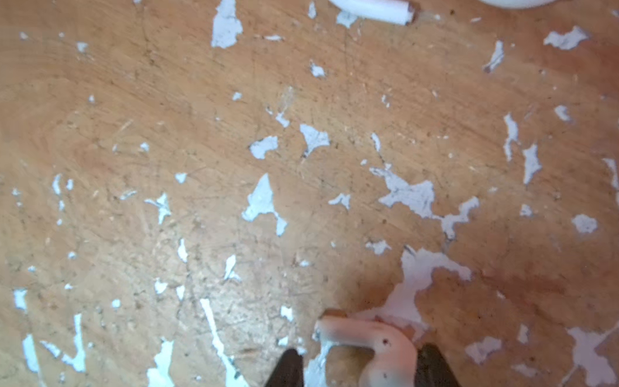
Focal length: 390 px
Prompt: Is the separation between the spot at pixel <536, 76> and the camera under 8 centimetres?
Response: nope

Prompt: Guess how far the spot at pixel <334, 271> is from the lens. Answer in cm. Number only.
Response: 12.1

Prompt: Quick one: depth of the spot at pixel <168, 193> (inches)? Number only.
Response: 5.1

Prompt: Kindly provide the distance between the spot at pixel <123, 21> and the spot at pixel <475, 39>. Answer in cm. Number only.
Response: 11.0

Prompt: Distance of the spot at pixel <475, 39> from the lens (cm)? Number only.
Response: 10.6

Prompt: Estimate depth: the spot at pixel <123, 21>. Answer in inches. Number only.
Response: 5.1

